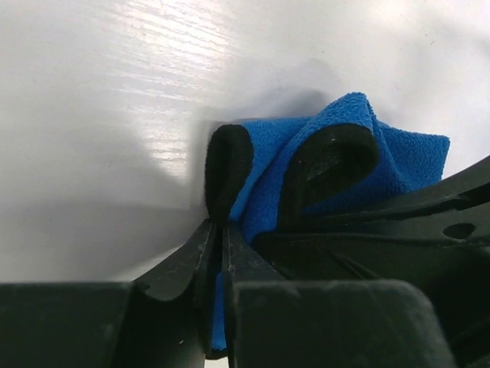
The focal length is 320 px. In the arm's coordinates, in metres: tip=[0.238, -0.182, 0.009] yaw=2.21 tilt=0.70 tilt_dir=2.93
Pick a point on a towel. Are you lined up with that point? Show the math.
Towel: pixel (278, 173)
Where the gripper would land if lowered straight down: (217, 222)
Offset right in the image ≈ 0.018 m
Offset up in the image ≈ 0.028 m
Image right, in the arm's axes = (cos(yaw), sin(yaw)) = (cos(2.21), sin(2.21)) = (-0.597, 0.803)
Image up, in the arm's axes = (-sin(yaw), cos(yaw)) = (-0.803, -0.597)
Move = offset right * image right + offset up * image up = 0.018 * (-0.597, 0.803) + 0.028 * (-0.803, -0.597) = (-0.033, -0.002) m
Target = tip + move = (0.238, -0.182) + (-0.033, -0.002) = (0.205, -0.184) m
Distance to move = sqrt((-0.033)^2 + (-0.002)^2) = 0.033 m
Lined up (within 0.02 m)? 0.033 >= 0.02, so no
